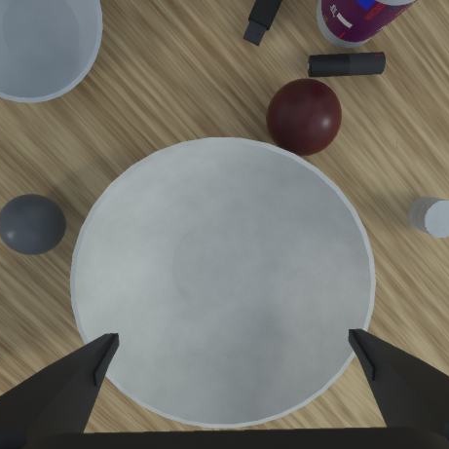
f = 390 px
How far left or right of the fingertips is the ball seen at (x=31, y=224), in centimetres? A rough figure will do. Use a full sentence.
Relative to the jaws, the side-to-side position of the ball seen at (x=31, y=224) is 13 centimetres left.
closer to the fingers: the plug or the bowl seen at (x=22, y=44)
Use a full sentence.
Of the two candidates, the plug and the bowl seen at (x=22, y=44), the one nearest the TCP is the plug.
My fingers need to get to the ball seen at (x=304, y=117). Left or right, up or down, forward or back, by how much each, in centimetres? A rough figure will do. Use a full sentence.
My fingers reach the ball seen at (x=304, y=117) once I move 4 centimetres right, 10 centimetres up and 8 centimetres forward.
How far sideways must you move the gripper to be aligned with the cylinder, in centimetres? A rough figure will do. Use a full sentence.
To line the gripper up with the cylinder, it needs to move 14 centimetres right.
Can you confirm the battery lies to the right of the end effector? Answer yes or no.
Yes.
In which lateral direction, left or right, does the surface at (x=191, y=216) sit relative to the gripper? Use a full sentence.
The lateral correction needed for the surface at (x=191, y=216) is to the left.
